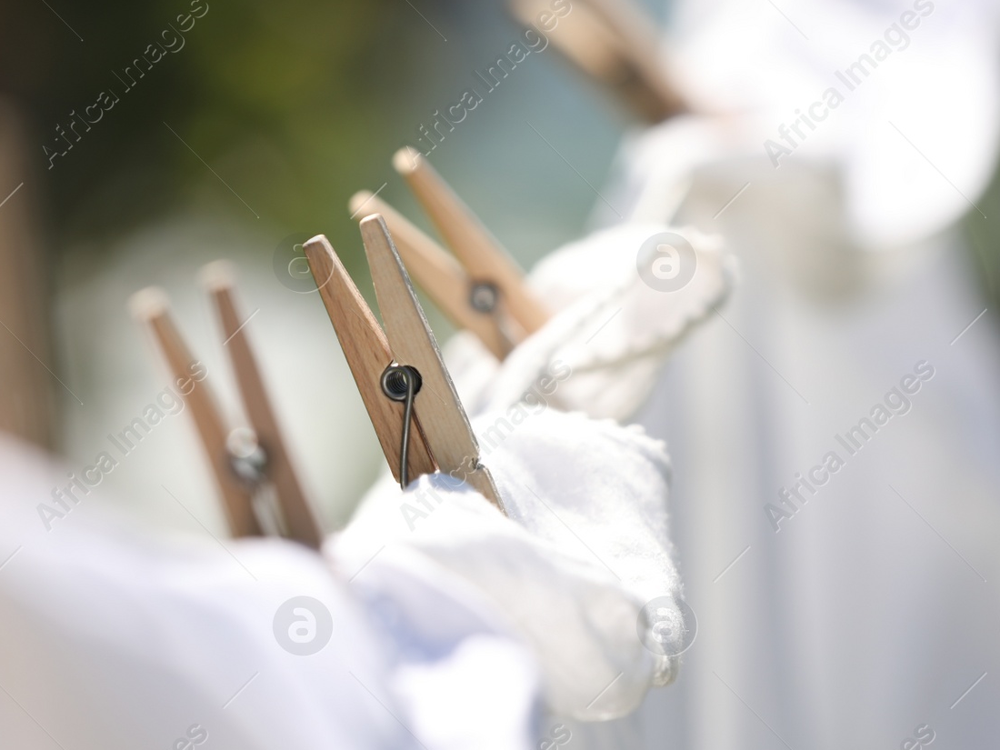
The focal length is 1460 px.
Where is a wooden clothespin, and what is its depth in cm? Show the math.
Position in the image: (397, 366)
Opposite edges: (325, 238), (502, 508)
Size in pixels = √((502 − 325)² + (508 − 238)²) = 323 px
Physical size ≈ 5.6 cm
Depth = focal length × physical size / size in pixels = 1460 × 5.6 / 323 = 25.3 cm
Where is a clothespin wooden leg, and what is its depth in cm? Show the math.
Position in the image: (424, 362)
Opposite edges: (365, 219), (499, 507)
Size in pixels = √((499 − 365)² + (507 − 219)²) = 318 px
Physical size ≈ 5.5 cm
Depth = focal length × physical size / size in pixels = 1460 × 5.5 / 318 = 25.3 cm
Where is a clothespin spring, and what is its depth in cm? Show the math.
Position in the image: (405, 392)
Opposite edges: (400, 365), (405, 486)
Size in pixels = √((405 − 400)² + (486 − 365)²) = 121 px
Physical size ≈ 2.1 cm
Depth = focal length × physical size / size in pixels = 1460 × 2.1 / 121 = 25.3 cm
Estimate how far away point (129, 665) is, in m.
0.211
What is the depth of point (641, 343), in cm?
29.7
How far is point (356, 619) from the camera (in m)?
0.240
